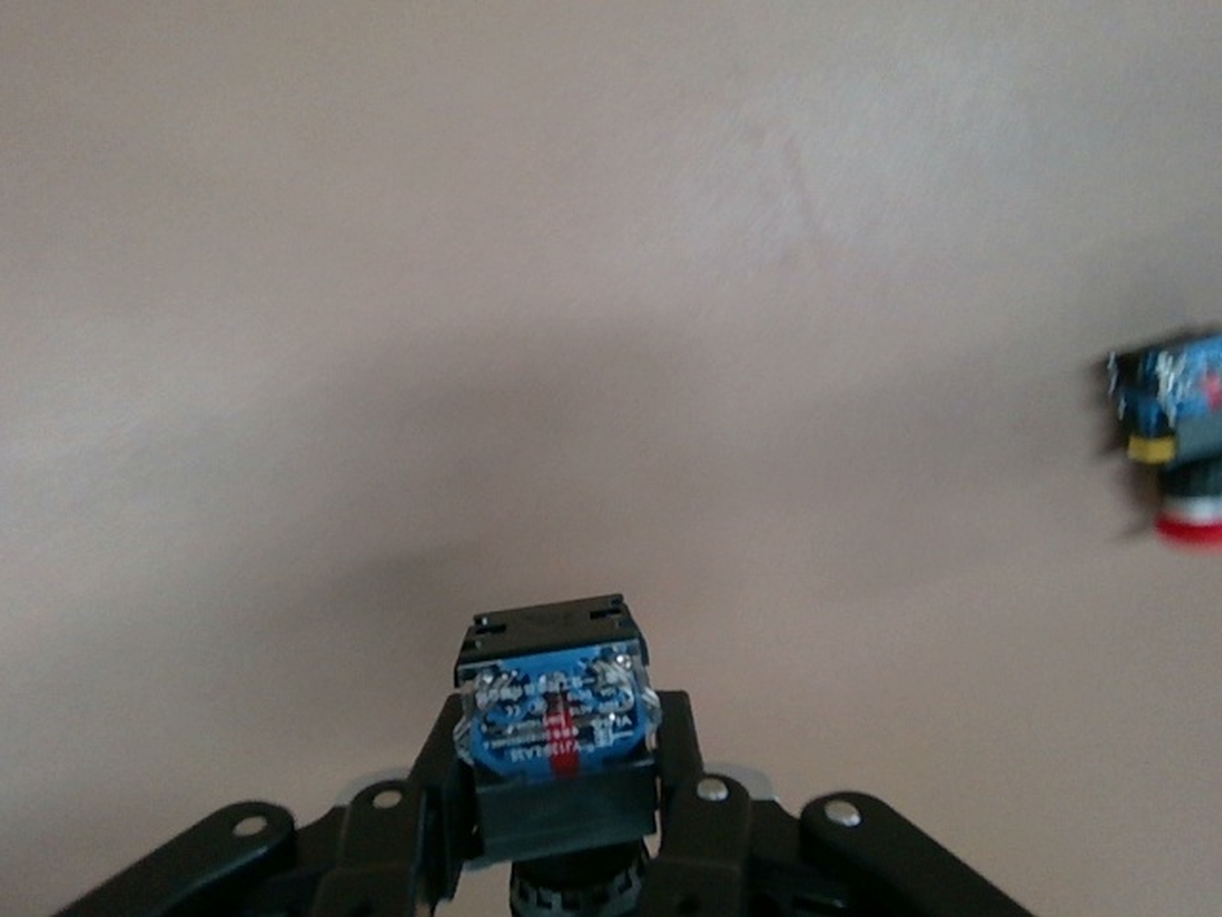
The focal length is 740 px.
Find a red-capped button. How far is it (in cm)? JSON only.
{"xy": [1177, 436], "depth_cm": 25.9}
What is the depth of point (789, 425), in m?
0.287
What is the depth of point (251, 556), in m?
0.298
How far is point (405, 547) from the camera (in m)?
0.298
